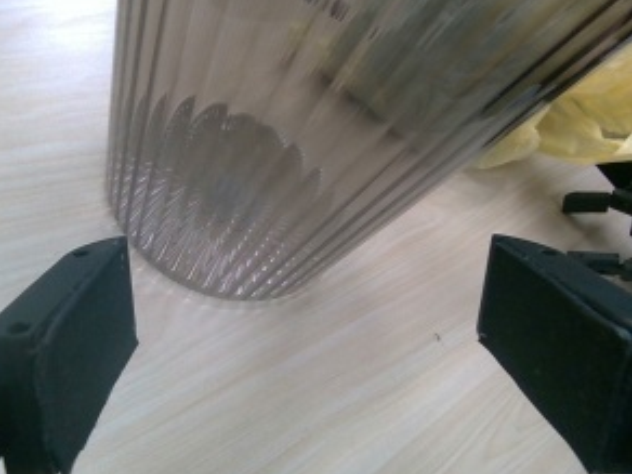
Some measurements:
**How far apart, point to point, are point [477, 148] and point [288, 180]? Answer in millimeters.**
approx. 72 millimeters

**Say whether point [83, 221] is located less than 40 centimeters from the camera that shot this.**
yes

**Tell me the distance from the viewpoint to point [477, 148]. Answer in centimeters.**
approx. 18.0 centimeters

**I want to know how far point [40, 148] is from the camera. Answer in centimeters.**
approx. 27.7 centimeters

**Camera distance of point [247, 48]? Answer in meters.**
approx. 0.142 meters

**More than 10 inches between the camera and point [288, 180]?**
no

